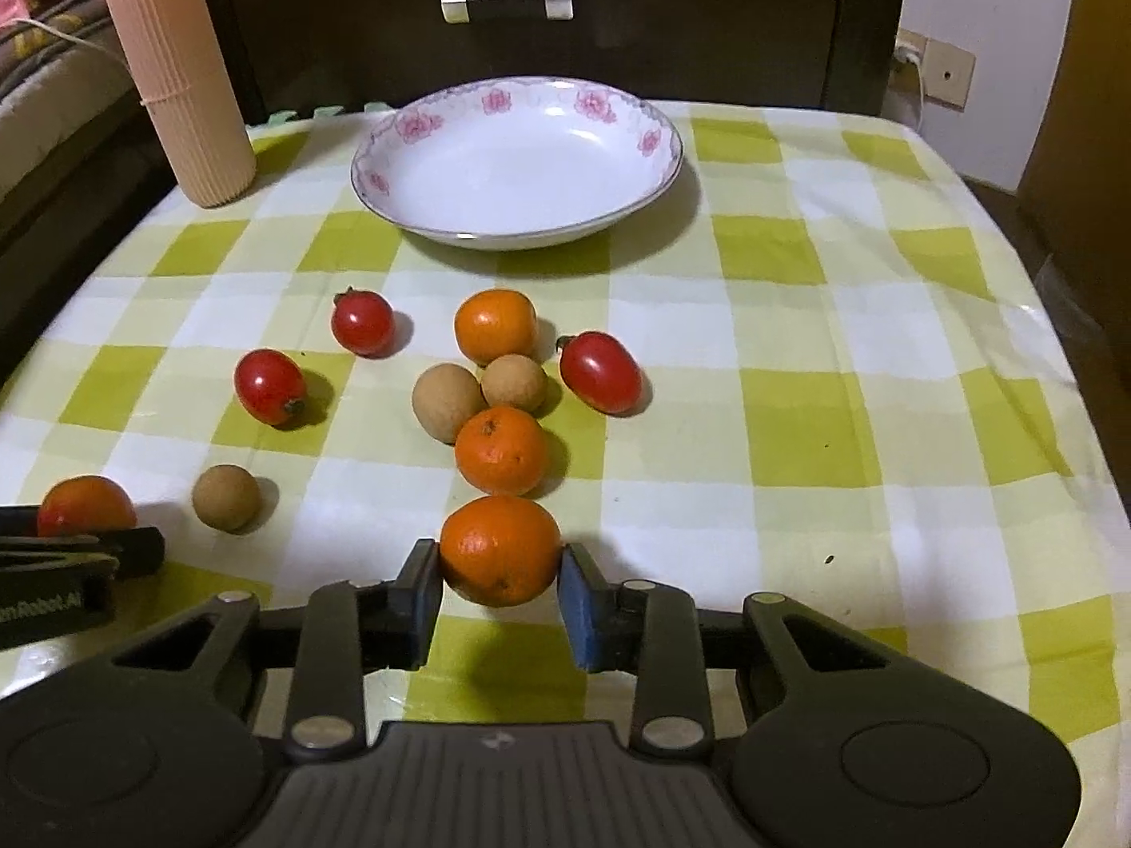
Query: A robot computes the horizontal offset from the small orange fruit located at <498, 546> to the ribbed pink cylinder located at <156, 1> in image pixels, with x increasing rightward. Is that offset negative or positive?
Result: negative
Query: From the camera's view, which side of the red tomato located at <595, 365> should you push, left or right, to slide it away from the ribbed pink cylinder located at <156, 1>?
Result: left
